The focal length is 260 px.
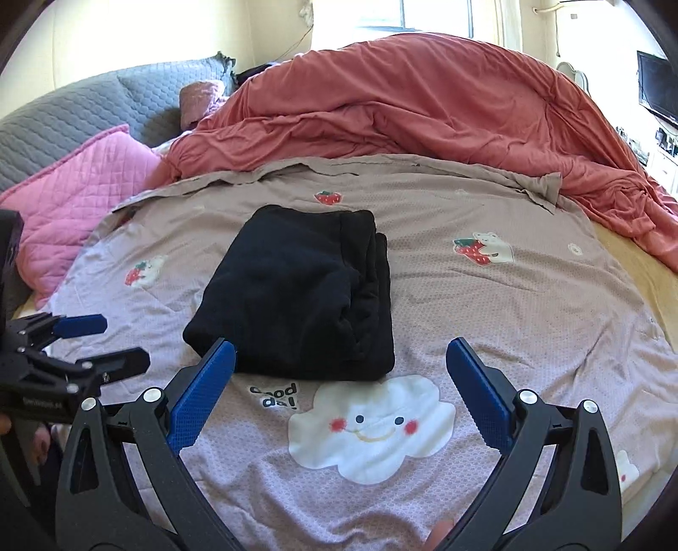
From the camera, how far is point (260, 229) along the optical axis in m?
0.327

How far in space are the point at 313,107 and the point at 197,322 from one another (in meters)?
0.609

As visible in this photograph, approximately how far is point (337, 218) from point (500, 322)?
0.243 metres

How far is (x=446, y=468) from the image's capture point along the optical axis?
146 mm

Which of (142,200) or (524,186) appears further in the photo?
(142,200)

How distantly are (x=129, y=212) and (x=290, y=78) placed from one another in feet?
1.905

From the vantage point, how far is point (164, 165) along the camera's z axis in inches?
28.31

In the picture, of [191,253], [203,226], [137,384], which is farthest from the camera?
[203,226]

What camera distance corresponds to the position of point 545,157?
1.483 feet

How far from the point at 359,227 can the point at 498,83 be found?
0.686 metres

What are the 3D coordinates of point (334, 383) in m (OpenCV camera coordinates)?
(-0.004, 0.102, 0.223)

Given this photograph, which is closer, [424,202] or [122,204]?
[424,202]

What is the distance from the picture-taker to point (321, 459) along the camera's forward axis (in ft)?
0.549

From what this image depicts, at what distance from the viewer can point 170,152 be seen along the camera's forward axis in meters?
0.729

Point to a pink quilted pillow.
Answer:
(80, 190)

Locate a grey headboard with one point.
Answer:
(76, 111)

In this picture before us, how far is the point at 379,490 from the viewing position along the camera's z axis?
141 mm

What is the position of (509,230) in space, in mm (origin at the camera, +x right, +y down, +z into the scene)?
(295, -69, 377)

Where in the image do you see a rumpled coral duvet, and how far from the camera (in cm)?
(423, 111), 56.9 cm

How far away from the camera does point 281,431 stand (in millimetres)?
187
